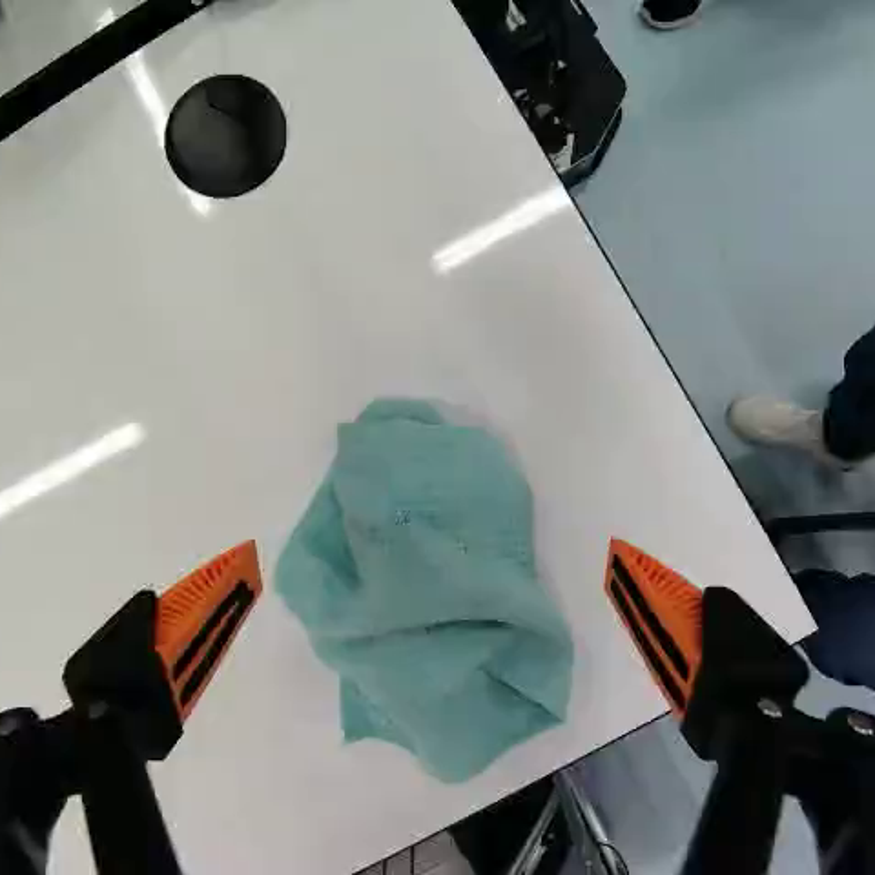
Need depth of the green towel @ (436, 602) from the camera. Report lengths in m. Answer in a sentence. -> Measured from the camera, the green towel @ (436, 602) is 0.234 meters away.
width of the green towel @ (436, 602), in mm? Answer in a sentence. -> The green towel @ (436, 602) has a width of 150 millimeters.
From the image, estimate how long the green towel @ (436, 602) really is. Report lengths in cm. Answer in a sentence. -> The true length of the green towel @ (436, 602), not its pixel size, is 23.2 centimeters.
